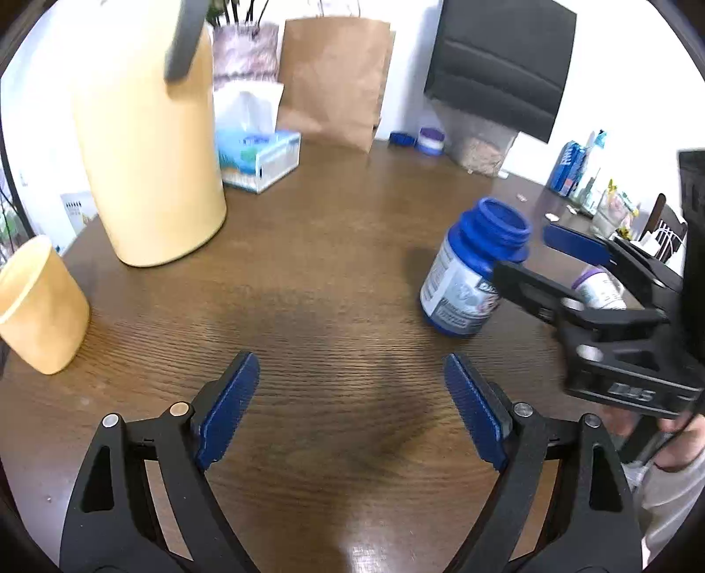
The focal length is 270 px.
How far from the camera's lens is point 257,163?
11.04 inches

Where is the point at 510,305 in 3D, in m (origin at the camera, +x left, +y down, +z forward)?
(-0.161, 0.024, 0.239)

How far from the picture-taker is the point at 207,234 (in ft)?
0.77

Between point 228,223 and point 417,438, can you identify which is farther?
point 228,223

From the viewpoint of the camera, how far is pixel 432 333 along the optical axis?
0.20 metres

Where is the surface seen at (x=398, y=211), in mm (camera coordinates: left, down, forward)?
(-59, -85, 322)

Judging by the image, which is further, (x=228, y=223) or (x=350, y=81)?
(x=350, y=81)

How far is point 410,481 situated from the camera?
12.7cm

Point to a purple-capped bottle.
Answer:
(599, 291)

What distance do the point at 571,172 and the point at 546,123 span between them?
26.3 cm

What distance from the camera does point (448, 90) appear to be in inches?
14.07

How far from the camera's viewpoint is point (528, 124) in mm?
358

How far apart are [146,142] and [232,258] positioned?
131 mm

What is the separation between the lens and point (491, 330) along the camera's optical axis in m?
0.21

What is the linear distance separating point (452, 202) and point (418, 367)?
276mm

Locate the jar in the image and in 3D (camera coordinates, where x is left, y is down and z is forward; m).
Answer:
[471, 273], at (-0.077, -0.005, 0.162)

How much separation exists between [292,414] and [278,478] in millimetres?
43

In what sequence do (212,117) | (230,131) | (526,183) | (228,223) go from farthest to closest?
(526,183) → (230,131) → (228,223) → (212,117)

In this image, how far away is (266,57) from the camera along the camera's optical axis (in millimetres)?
337
